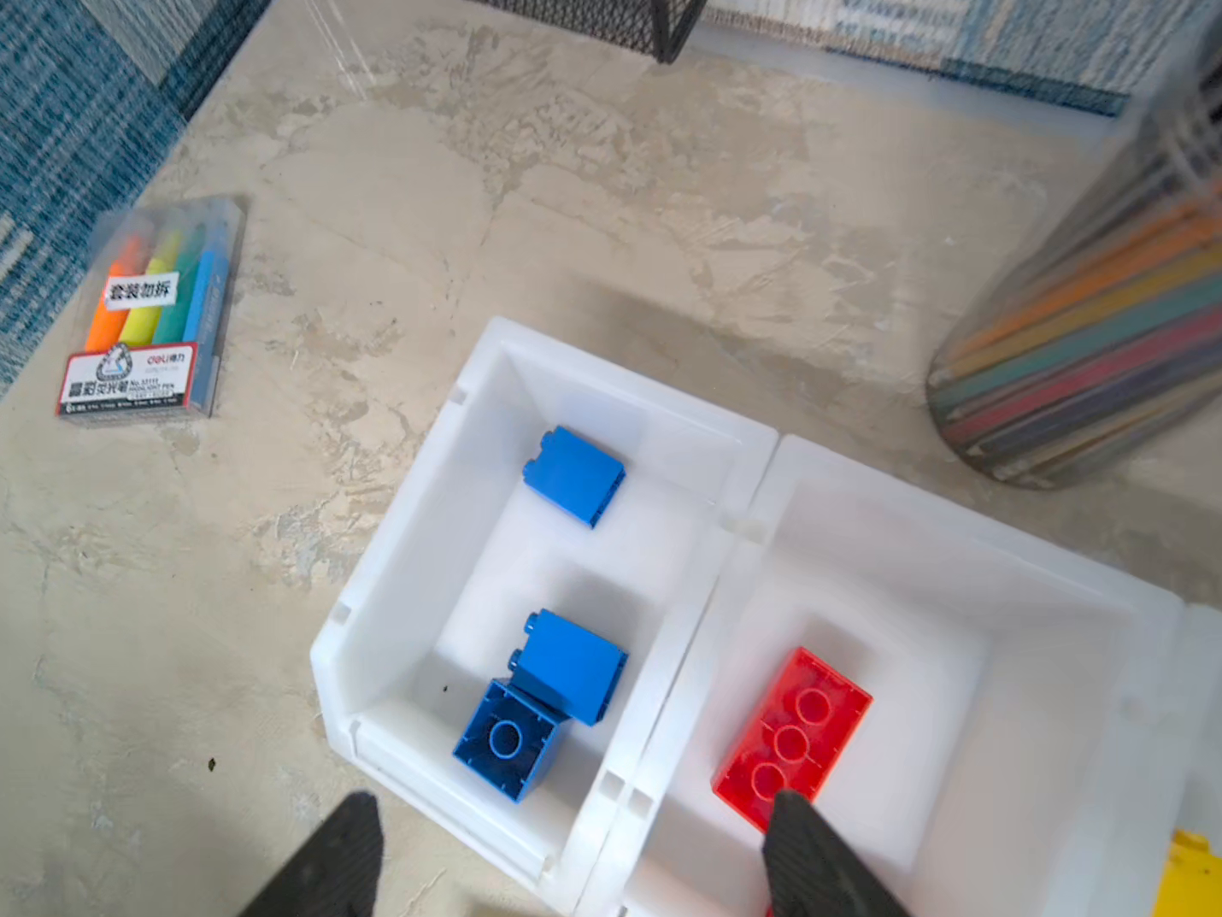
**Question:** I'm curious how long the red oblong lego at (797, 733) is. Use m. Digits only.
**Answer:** 0.065

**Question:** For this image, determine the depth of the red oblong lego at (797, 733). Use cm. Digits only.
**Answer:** 22.8

